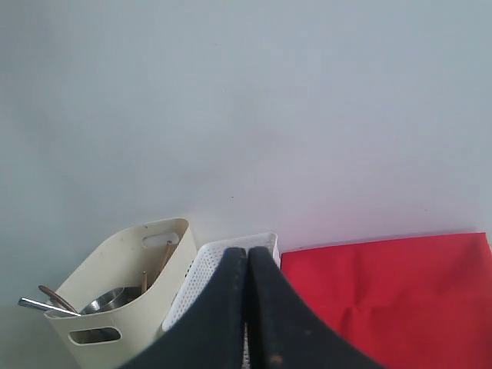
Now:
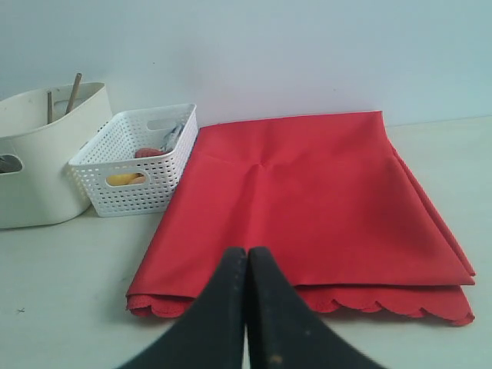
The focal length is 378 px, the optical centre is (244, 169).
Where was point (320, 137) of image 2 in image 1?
[417, 269]
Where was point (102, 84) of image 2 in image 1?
[186, 222]
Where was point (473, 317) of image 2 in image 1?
out of view
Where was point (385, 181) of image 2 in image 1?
out of view
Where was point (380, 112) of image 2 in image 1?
[484, 234]
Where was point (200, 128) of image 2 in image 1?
[281, 255]
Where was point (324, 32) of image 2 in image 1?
[407, 157]
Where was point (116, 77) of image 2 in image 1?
[198, 211]
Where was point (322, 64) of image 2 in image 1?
[409, 187]
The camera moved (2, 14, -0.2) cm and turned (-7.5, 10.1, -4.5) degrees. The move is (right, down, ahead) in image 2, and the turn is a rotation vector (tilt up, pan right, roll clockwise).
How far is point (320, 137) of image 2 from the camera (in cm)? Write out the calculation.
Match in image 1: (417, 269)
Lens distortion: small
With the camera's turn undone = (417, 269) rotated by (7.5, -10.1, 4.5) degrees = (333, 223)
Parallax in y = 223 - 137 = 86 px
Pixels from centre = 223 - 169 = 54 px
Depth = (focal length × move down - pixels from centre × move ahead) / parallax = (378 × 14 - 54 × (-0.2)) / 86 = (5292 - (-10.8)) / 86 = 5302.8 / 86 = 61.7 cm
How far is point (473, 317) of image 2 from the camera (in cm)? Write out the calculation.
Match in image 1: out of view, so can't triangulate
Estimated depth ≈ 32.1 cm
